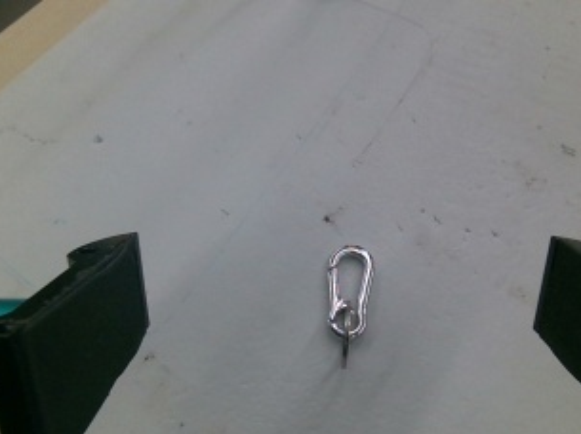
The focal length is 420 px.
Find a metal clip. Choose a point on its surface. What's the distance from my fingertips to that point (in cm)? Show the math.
Where the fingertips would meet: pixel (334, 255), depth ≈ 11.4 cm
Metal clip: pixel (341, 307), depth ≈ 20.6 cm
Forward = object depth − fingertip depth = 20.6 − 11.4 = 9.2 cm
Right of the fingertips ≈ 1.2 cm
Down from the fingertips ≈ 3.2 cm
Total distance = √(forward² + right² + down²) = √(9.2² + 1.2² + 3.2²) = 9.8 cm
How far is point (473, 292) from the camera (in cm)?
20.6
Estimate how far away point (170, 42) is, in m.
0.30
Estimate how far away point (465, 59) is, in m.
0.28
